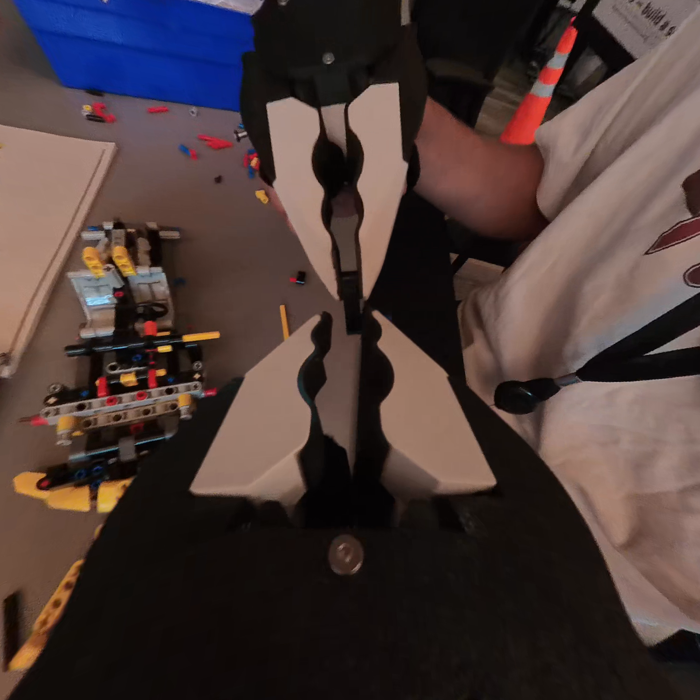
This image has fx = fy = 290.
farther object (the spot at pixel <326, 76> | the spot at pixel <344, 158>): the spot at pixel <344, 158>
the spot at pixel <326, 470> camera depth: 22.6 cm
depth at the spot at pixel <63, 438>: 17.4 cm
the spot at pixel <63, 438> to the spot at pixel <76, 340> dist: 8.7 cm
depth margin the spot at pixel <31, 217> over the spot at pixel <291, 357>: 15.4 cm
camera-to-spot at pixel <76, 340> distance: 22.4 cm
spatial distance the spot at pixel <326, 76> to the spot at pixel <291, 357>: 14.3 cm
